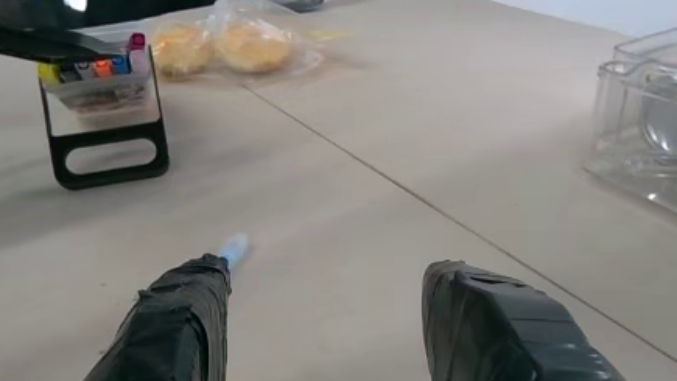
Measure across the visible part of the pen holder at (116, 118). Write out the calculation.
Physical span ≈ 7.5 cm
Edge pixels: (47, 131), (161, 111)
Span in pixels = √((161 − 47)² + (131 − 111)²) = 116 px
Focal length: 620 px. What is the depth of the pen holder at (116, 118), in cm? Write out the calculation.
Depth = focal length × physical span ÷ span in pixels = 620 × 7.5 ÷ 116 = 40.1 cm
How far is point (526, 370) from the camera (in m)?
0.064
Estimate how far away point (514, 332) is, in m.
0.069
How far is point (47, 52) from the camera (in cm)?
34.8
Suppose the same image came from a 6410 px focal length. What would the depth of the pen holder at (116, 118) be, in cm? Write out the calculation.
Depth = focal length × physical span ÷ span in pixels = 6410 × 7.5 ÷ 116 = 414.4 cm
